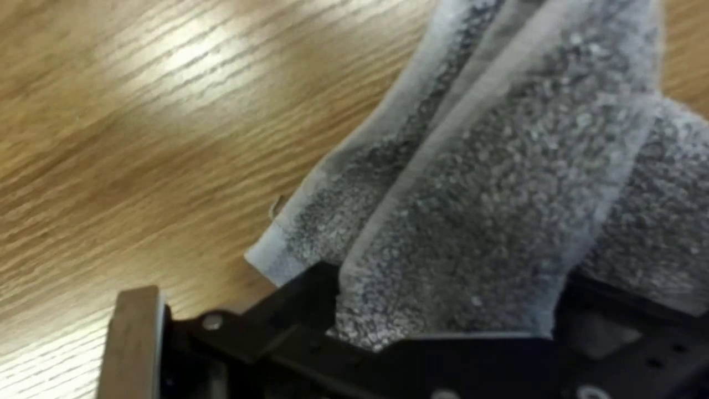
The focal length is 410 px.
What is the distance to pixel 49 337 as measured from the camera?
15.7 centimetres

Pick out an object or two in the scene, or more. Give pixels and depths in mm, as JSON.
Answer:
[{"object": "towel", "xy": [476, 210], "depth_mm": 115}]

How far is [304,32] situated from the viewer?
0.12m

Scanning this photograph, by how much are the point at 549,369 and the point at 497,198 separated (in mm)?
49

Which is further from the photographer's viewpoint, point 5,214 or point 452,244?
point 5,214

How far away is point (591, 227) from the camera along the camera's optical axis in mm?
112

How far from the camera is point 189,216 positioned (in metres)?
0.14

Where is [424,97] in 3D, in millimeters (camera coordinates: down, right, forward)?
(-31, 20, 121)

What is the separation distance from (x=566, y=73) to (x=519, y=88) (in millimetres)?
12

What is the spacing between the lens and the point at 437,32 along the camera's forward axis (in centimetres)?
11.8

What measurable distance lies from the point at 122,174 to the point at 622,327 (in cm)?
15.7

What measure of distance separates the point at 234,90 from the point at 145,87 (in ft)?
0.10

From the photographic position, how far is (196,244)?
143mm

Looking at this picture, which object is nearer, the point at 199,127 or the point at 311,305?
the point at 311,305

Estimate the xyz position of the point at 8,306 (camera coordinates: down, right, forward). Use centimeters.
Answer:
(4.0, -13.3, 15.5)

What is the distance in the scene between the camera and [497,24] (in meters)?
0.11

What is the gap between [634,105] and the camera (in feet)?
0.35
